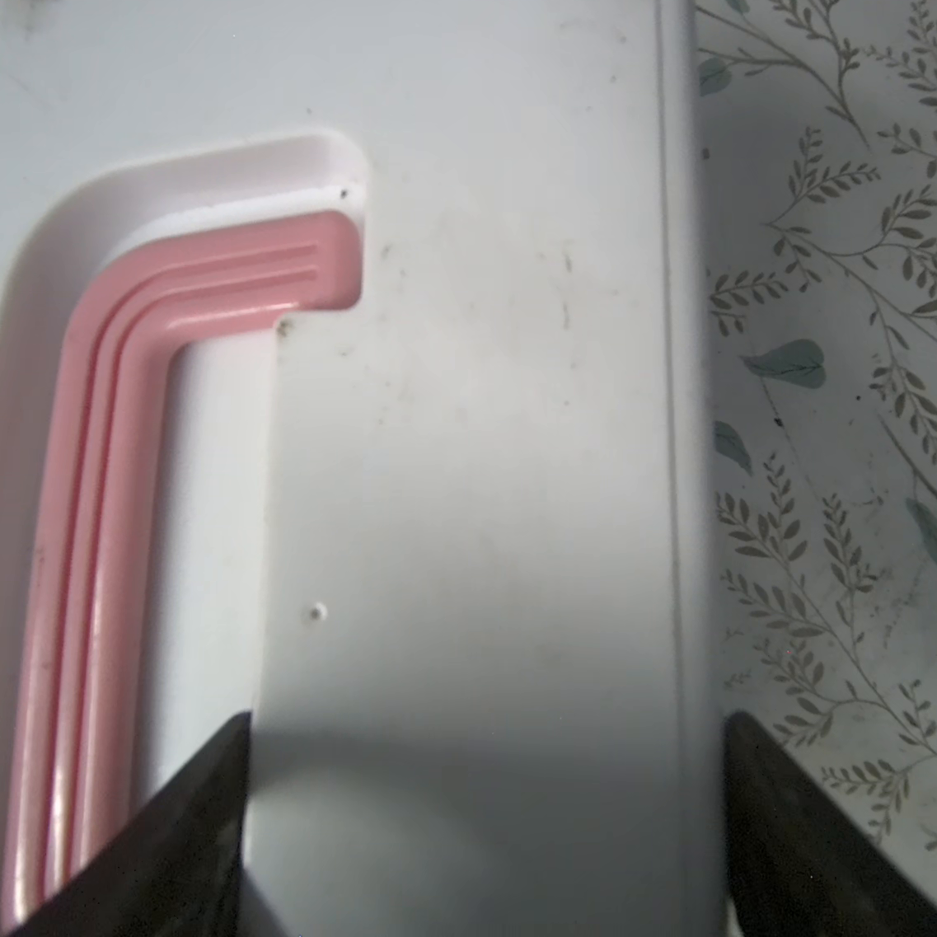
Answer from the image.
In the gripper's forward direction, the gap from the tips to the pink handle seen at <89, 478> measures 2.2 cm.
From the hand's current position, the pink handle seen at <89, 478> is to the left.
